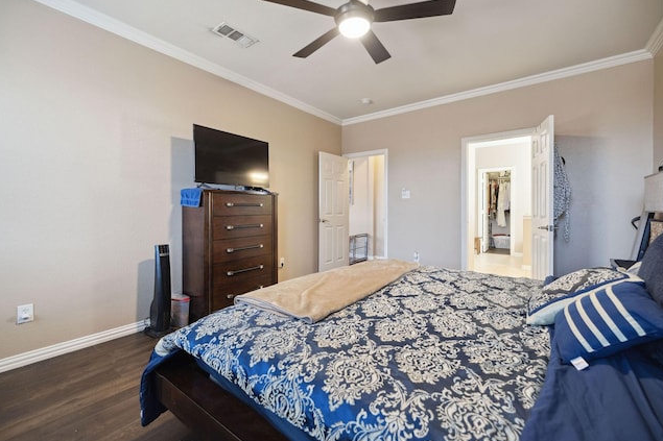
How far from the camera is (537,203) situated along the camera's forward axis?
130 inches

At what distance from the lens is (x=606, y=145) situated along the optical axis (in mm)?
3106

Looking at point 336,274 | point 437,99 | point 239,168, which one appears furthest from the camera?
point 437,99

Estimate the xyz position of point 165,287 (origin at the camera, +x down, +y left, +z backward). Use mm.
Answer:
(581, 1441, -2471)

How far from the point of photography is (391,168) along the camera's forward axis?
462cm

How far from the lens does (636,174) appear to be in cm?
298

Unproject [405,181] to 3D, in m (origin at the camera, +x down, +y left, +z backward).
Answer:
(-0.61, -1.17, -4.48)

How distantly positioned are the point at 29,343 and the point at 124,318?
1.93 feet

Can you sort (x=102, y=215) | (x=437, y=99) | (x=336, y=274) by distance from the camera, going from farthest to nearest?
(x=437, y=99), (x=102, y=215), (x=336, y=274)

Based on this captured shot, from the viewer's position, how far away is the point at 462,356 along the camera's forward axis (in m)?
1.00

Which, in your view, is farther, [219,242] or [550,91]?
[550,91]

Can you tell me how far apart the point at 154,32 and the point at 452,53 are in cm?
288

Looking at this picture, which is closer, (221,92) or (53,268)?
(53,268)

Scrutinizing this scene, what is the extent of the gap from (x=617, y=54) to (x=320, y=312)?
13.3ft

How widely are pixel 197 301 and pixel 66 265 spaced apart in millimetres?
1028

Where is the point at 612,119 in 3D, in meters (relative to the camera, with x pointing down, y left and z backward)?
(-1.09, -3.04, -3.08)

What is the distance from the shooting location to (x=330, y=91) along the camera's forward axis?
12.6 feet

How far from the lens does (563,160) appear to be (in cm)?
327

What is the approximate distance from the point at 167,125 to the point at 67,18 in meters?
0.98

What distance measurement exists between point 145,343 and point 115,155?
5.34 ft

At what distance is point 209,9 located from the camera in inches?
89.9

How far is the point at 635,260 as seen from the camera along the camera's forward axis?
2.74m
